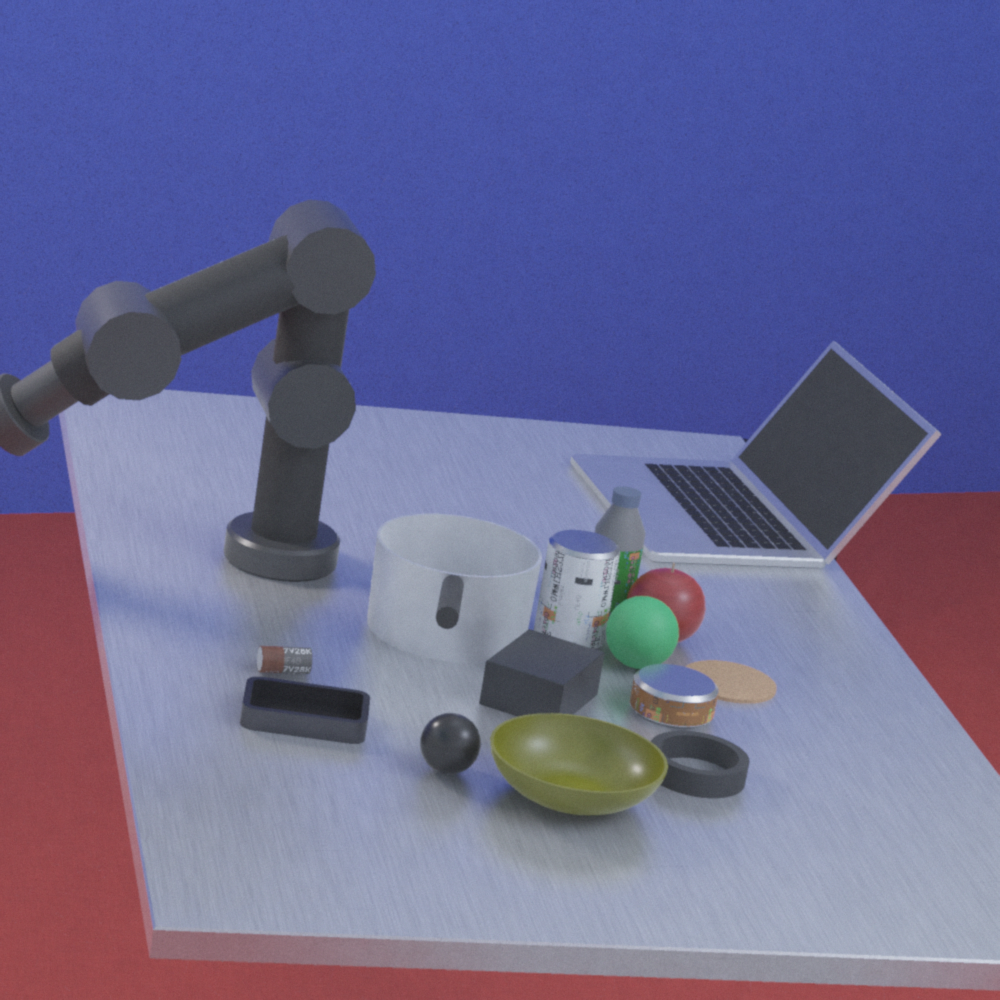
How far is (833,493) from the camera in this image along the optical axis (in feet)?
11.517

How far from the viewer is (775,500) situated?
11.805 ft

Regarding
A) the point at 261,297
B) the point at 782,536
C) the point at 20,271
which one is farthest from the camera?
the point at 20,271

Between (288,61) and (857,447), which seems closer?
(857,447)

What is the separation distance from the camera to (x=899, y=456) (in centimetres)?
345.0

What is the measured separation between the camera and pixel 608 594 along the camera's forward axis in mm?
3100

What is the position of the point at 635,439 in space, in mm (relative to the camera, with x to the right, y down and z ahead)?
(170, -76, 3788)

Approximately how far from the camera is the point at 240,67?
17.212ft

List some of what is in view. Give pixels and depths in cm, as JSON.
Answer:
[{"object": "laptop", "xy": [778, 476], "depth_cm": 362.3}, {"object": "box", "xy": [541, 676], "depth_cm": 291.5}]

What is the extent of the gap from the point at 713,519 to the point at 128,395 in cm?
82.3

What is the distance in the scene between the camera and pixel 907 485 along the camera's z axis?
6.233 m

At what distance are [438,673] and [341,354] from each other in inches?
14.34

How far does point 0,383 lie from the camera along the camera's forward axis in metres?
3.033

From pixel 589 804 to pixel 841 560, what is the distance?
3156 mm

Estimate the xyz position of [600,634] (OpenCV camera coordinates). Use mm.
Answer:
(104, 139, 3113)

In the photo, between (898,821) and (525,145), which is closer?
(898,821)

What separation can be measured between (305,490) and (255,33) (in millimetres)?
2232

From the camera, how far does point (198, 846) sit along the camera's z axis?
2579 mm
